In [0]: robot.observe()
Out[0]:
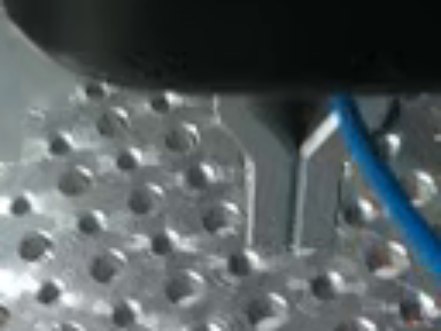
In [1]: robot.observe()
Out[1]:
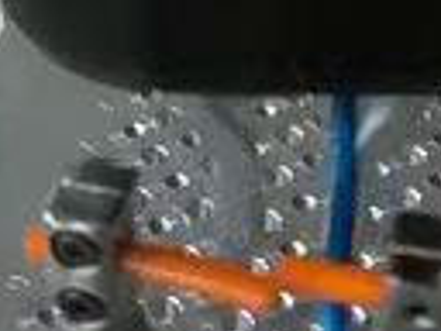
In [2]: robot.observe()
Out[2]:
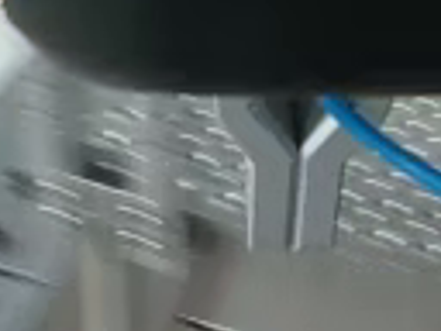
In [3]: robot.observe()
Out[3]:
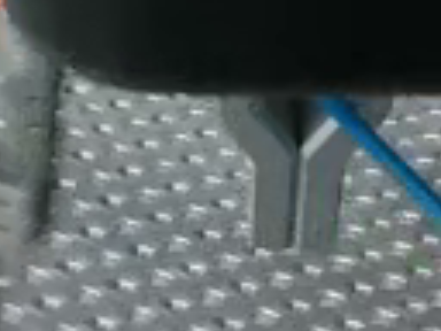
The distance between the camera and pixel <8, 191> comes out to 22.0 cm.
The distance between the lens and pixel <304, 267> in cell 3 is 39.8 cm.
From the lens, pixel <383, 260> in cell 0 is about 22.8 cm away.
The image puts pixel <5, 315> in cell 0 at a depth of 23.8 cm.
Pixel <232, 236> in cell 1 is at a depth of 30.7 cm.
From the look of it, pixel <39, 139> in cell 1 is 33.9 cm from the camera.
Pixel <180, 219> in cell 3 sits 40.8 cm from the camera.
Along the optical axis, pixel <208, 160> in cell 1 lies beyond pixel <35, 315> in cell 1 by 4.4 cm.
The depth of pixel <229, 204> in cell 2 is 41.4 cm.
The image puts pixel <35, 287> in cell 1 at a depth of 29.4 cm.
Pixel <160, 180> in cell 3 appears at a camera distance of 42.2 cm.
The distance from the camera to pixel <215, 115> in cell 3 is 46.2 cm.
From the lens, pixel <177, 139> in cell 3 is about 44.4 cm away.
